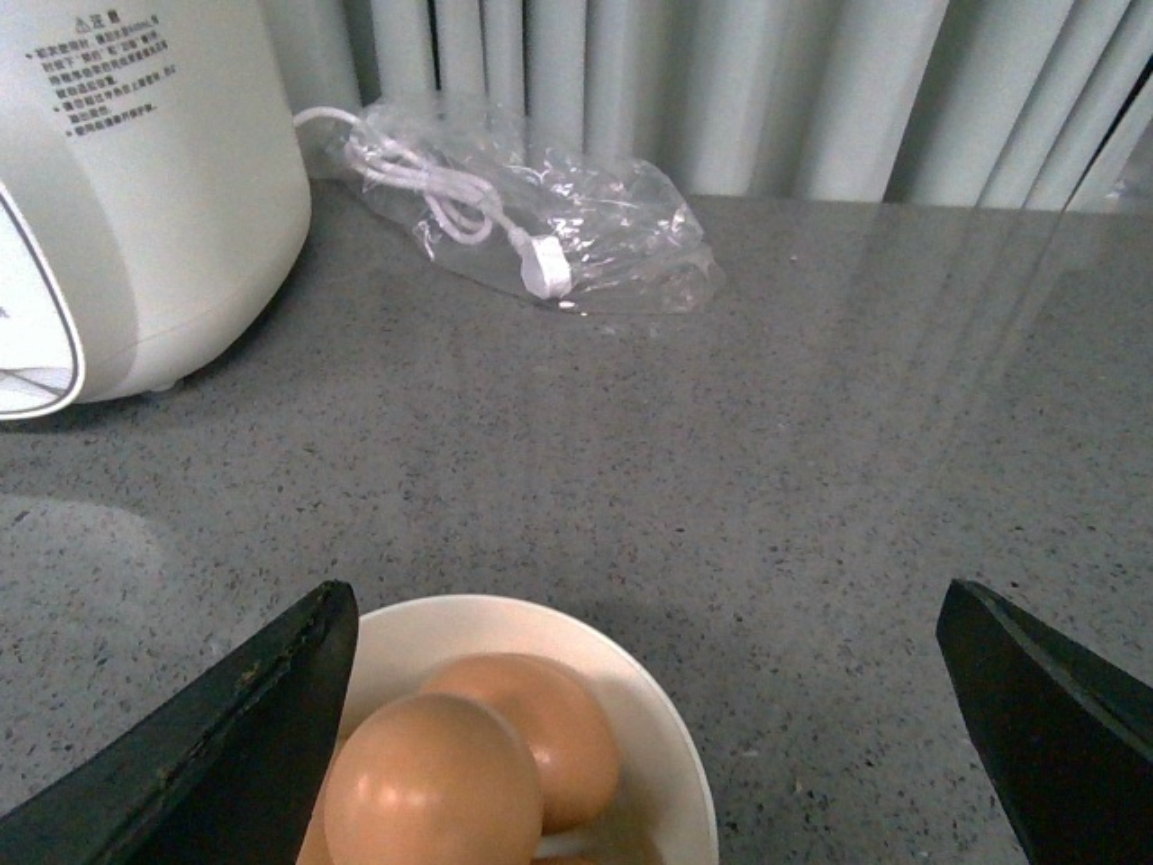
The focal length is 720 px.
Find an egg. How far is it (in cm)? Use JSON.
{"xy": [543, 694], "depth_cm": 18.1}
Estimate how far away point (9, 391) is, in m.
0.267
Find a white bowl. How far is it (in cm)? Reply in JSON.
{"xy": [658, 820], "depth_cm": 16.9}
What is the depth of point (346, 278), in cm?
40.6
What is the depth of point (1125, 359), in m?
0.382
